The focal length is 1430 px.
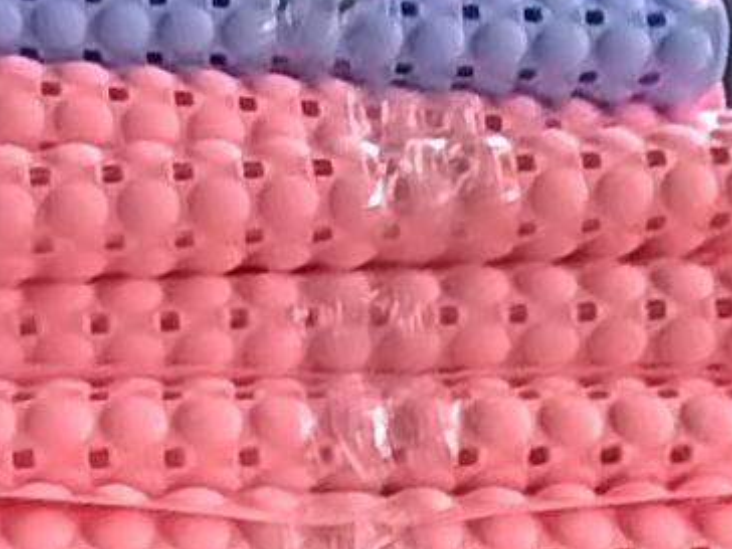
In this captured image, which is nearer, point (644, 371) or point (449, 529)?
point (449, 529)

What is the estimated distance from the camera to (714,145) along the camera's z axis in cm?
60.8

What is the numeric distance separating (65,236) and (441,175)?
151mm

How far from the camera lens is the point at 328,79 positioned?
633 mm

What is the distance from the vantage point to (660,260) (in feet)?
1.99

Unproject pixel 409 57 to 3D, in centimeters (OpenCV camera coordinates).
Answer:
(1.9, -9.6, 64.0)

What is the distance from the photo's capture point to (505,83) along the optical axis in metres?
0.65

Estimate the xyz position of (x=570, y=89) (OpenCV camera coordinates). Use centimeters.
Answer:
(9.0, -8.2, 65.6)

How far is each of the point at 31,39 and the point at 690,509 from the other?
33.5cm

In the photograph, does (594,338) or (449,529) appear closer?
(449,529)

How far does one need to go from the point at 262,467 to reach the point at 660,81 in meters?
0.27

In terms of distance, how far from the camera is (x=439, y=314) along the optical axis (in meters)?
0.57

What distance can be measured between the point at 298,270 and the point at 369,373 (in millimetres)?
50

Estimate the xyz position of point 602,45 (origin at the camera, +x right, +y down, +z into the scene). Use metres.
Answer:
(0.103, -0.101, 0.651)

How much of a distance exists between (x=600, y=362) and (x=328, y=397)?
0.11 m

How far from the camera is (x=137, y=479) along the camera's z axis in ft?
1.69

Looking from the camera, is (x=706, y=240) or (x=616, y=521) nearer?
(x=616, y=521)

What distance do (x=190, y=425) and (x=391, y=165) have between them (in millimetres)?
131

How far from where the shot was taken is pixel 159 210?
55.4 cm

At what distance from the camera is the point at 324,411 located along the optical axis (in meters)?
0.54

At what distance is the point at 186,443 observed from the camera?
52.3 centimetres
